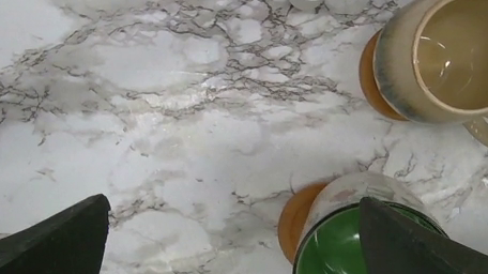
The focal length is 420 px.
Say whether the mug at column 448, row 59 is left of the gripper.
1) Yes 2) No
2
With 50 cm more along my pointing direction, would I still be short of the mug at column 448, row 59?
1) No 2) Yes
1
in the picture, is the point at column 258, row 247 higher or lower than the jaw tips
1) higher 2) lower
2
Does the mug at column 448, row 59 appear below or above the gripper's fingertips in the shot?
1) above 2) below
1
